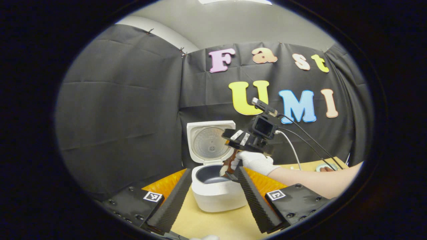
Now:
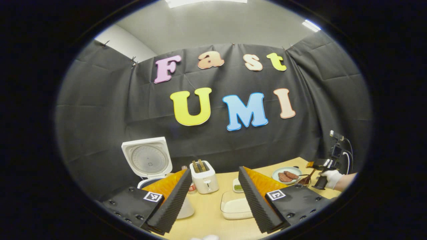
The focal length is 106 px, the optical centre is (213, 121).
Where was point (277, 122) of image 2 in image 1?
[323, 121]
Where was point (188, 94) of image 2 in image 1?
[247, 85]
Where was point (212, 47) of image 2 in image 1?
[262, 44]
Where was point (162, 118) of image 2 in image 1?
[219, 106]
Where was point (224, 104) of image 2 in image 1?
[279, 98]
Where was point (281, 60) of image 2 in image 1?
[323, 62]
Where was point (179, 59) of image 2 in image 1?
[233, 52]
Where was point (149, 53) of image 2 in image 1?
[192, 46]
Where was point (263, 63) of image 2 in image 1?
[310, 63]
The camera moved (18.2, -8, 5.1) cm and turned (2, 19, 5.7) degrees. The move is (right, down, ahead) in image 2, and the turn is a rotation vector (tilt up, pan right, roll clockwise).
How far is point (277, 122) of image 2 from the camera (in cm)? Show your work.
Same point in image 1: (323, 121)
Lens distortion: too large to triangulate
Depth ≈ 77.9 cm
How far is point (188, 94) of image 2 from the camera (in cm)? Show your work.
Same point in image 1: (247, 85)
Lens distortion: too large to triangulate
Depth ≈ 87.1 cm
